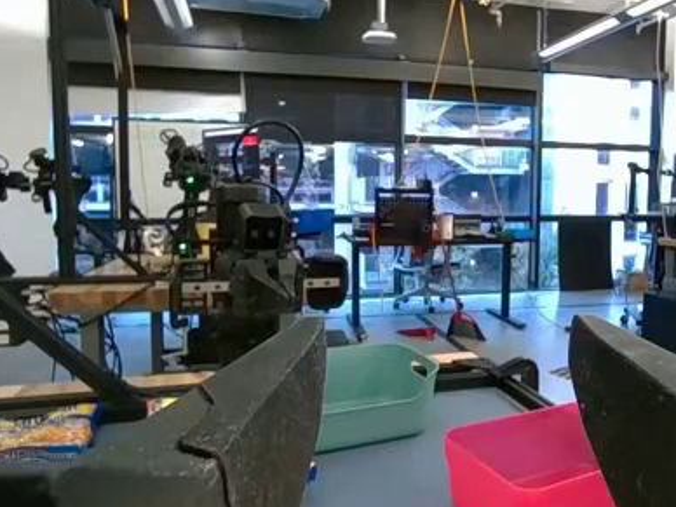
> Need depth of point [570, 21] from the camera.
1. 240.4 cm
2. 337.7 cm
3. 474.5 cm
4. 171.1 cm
3.
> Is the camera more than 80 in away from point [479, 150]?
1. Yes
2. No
1.
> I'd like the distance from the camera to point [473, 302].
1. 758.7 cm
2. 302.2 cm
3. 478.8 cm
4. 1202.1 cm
3.
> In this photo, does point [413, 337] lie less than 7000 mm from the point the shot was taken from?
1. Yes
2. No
1.
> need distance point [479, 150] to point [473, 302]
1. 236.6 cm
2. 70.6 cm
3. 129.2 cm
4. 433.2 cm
3.
